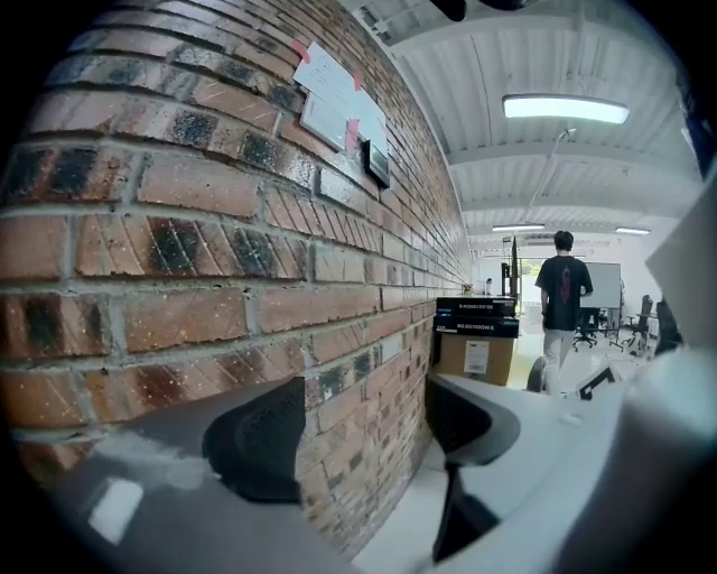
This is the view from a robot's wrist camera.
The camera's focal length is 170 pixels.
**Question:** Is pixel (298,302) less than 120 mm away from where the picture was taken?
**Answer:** No

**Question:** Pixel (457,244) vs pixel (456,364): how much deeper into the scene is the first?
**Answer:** 969 mm

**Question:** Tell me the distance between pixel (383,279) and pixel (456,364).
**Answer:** 610 mm

